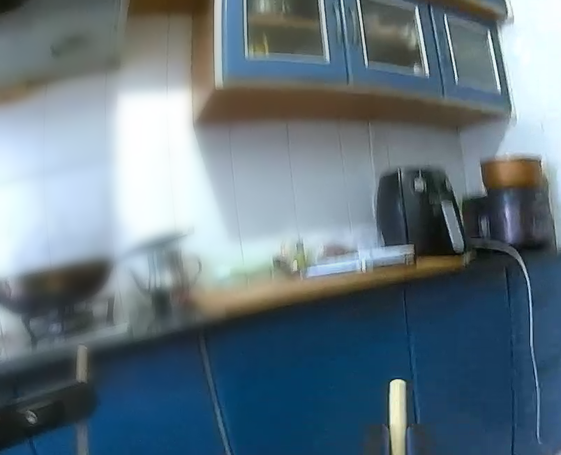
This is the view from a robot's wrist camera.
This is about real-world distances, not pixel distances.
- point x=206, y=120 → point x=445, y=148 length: 0.97 m
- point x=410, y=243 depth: 1.19 m
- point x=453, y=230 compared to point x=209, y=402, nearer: point x=209, y=402
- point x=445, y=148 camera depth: 1.67 m
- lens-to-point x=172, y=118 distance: 1.30 m
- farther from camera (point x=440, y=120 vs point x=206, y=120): point x=440, y=120
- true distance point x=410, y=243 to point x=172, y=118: 0.83 m
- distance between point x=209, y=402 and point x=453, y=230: 0.81 m
